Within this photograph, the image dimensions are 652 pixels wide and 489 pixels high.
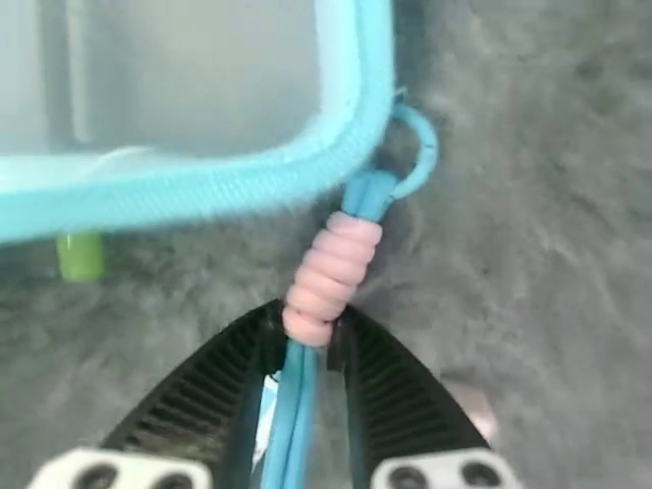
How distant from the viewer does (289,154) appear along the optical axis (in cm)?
10.8

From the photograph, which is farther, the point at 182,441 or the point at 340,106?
the point at 340,106

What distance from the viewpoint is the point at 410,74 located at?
0.11 meters

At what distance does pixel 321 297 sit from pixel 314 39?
61mm

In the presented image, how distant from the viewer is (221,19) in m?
0.10

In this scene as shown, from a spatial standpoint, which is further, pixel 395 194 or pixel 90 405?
pixel 90 405

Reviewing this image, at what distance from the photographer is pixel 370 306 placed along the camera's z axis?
128 millimetres

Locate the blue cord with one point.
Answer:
(295, 408)

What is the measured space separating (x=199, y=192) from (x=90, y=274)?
0.05 meters

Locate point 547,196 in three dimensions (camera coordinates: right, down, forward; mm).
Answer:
(54, -12, 117)

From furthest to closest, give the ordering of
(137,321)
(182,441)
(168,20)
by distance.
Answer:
(137,321) → (168,20) → (182,441)

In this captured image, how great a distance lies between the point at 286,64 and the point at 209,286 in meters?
0.06

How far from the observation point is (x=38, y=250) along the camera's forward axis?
0.12 metres

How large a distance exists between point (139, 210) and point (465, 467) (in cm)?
8.6

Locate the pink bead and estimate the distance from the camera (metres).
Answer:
[331,270], 0.109 metres

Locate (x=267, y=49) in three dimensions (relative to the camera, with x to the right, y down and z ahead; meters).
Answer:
(-0.016, -0.045, 0.107)

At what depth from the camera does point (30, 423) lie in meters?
0.14

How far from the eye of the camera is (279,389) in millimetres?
119

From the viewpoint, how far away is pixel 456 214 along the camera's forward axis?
119 mm
